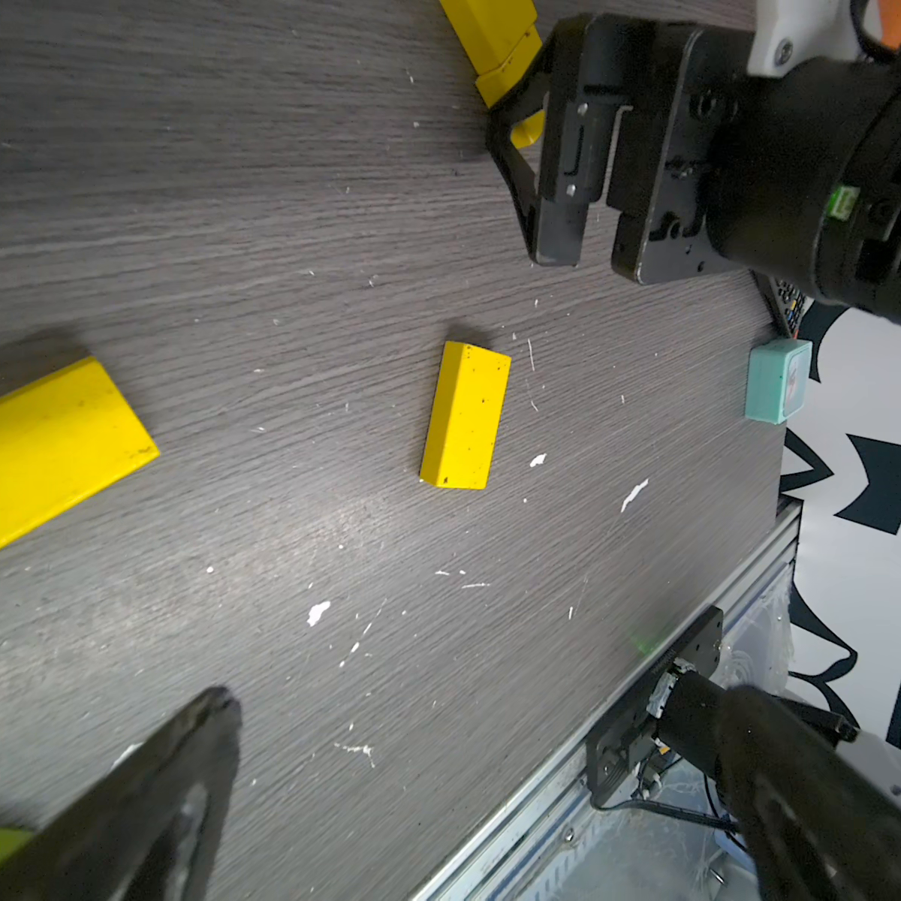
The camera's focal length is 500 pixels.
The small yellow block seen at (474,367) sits 22.5 centimetres from the camera.
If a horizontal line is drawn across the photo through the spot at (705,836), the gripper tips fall above it.
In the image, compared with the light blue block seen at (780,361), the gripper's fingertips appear lower.
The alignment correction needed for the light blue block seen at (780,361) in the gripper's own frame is 26.2 centimetres to the right and 5.3 centimetres down.
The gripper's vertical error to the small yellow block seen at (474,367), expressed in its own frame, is 1.1 centimetres up.
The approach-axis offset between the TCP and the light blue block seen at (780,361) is 34.4 centimetres.
